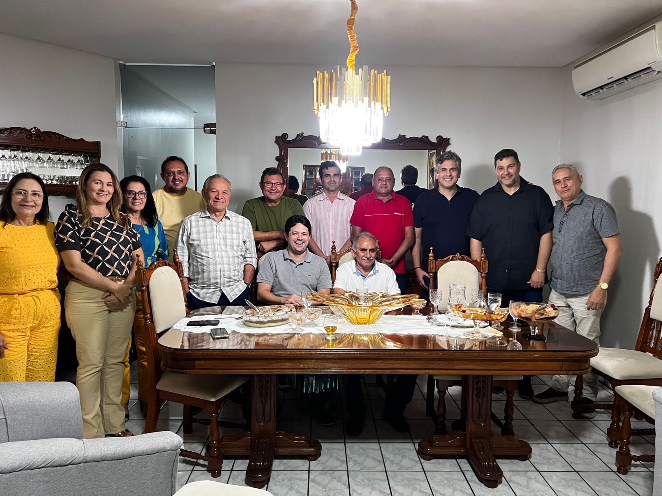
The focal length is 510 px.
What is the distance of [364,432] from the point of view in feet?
9.66

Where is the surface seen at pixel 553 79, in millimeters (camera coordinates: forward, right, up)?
(4898, 2132, 1614)

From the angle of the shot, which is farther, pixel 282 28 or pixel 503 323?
pixel 282 28

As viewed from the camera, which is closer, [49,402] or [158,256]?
[49,402]

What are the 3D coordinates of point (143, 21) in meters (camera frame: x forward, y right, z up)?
(3.69, -1.35, 1.63)

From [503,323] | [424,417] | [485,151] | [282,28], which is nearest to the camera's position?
[503,323]

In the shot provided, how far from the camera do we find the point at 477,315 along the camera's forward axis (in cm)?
242

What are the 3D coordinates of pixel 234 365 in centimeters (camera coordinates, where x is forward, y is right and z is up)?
(216, -41, -50)

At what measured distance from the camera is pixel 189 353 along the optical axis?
2.12 metres

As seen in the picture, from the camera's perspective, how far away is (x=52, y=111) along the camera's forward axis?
4367 millimetres

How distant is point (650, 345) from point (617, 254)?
61 cm

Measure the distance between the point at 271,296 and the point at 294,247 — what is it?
331 mm

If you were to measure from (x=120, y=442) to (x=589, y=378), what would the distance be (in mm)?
3057

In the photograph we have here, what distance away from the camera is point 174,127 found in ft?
16.9

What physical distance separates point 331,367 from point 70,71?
12.5ft

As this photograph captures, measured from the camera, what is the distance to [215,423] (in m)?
2.43

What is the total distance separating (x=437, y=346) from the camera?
2205mm

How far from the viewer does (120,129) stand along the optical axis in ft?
16.0

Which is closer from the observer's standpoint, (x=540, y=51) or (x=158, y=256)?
(x=158, y=256)

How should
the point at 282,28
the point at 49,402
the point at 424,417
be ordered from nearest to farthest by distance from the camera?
the point at 49,402 < the point at 424,417 < the point at 282,28

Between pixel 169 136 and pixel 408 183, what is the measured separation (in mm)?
2441

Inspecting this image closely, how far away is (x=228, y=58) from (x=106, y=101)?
3.93 ft

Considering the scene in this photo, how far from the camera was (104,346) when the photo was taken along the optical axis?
9.05 ft
